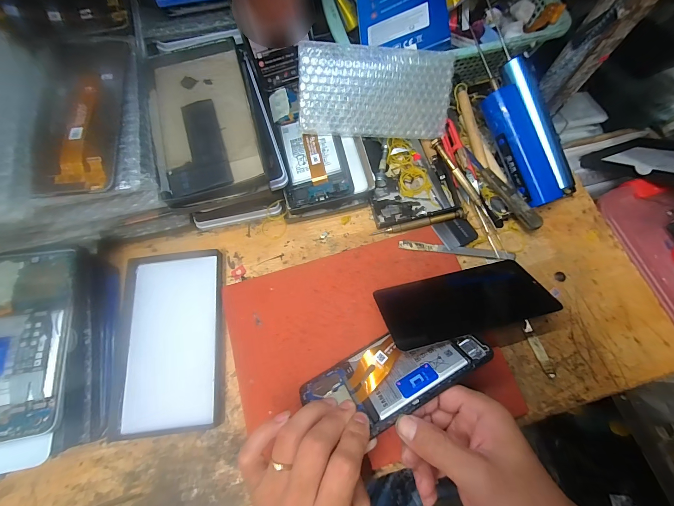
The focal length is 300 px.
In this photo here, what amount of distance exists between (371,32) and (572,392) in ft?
1.44

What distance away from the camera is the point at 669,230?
36.9 cm

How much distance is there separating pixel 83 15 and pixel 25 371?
323 millimetres

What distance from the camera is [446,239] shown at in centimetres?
33.8

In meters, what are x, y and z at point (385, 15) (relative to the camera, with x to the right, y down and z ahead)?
(0.056, -0.273, 0.348)

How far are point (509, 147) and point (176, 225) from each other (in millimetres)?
377

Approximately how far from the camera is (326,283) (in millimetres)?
325

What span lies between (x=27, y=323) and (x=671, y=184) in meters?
0.71

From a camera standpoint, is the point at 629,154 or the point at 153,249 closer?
the point at 153,249

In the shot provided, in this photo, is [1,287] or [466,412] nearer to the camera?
[466,412]

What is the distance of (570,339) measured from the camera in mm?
306

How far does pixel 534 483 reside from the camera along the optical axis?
0.20 m

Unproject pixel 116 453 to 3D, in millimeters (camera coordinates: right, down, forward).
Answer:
(-200, 182, 274)

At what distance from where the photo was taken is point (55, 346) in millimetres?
262

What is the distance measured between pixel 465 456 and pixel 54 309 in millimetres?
357

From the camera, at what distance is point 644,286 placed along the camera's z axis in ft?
1.05

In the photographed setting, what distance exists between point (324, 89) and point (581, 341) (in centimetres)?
37.0

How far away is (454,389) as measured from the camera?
248mm

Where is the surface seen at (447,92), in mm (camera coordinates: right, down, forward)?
(124, -180, 338)

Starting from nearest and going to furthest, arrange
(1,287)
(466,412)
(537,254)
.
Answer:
1. (466,412)
2. (1,287)
3. (537,254)

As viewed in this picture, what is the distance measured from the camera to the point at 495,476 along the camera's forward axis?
0.636ft

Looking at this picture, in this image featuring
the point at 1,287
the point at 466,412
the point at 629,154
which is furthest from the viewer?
the point at 629,154
